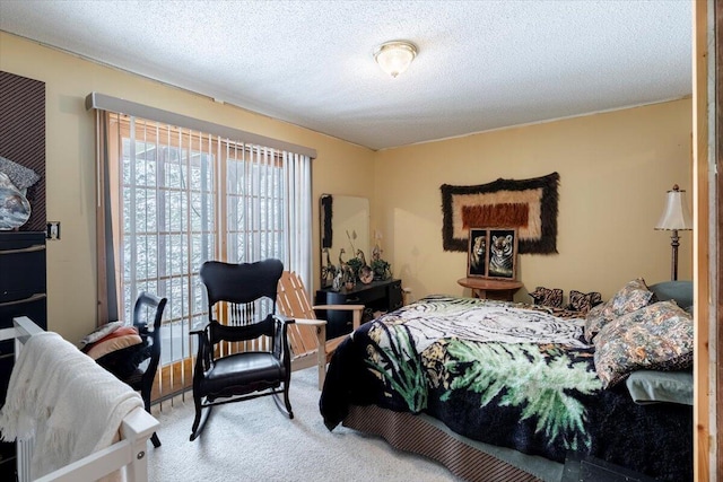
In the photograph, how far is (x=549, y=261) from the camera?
363cm

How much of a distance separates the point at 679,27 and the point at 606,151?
155 centimetres

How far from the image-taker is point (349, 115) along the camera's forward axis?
3.44 metres

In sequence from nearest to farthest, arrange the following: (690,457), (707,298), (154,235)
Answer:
(707,298) < (690,457) < (154,235)

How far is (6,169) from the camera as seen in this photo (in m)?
1.87

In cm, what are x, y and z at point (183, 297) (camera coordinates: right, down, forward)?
(-139, 44, 264)

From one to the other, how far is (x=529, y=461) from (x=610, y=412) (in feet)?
1.42

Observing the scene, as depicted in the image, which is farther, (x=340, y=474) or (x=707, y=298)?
(x=340, y=474)

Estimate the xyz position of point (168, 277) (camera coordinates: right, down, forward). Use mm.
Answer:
(-1449, 272, 2553)

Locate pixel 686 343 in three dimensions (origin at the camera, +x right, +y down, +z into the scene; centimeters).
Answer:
(133, 42, 139)

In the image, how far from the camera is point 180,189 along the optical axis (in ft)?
8.50

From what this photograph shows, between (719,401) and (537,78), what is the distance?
2.43m

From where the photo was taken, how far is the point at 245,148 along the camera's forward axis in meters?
3.06

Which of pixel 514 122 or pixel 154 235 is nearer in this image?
pixel 154 235

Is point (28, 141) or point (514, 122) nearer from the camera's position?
point (28, 141)

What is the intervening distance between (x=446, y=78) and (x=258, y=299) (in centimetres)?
231

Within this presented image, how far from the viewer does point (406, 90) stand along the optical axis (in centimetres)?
281

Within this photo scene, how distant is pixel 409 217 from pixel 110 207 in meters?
3.33

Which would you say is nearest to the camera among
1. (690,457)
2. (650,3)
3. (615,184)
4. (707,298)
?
(707,298)

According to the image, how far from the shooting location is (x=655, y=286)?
2436 millimetres

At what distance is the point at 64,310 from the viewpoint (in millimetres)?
2139

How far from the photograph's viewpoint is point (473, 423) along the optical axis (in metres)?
1.74

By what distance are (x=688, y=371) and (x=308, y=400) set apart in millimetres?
2284
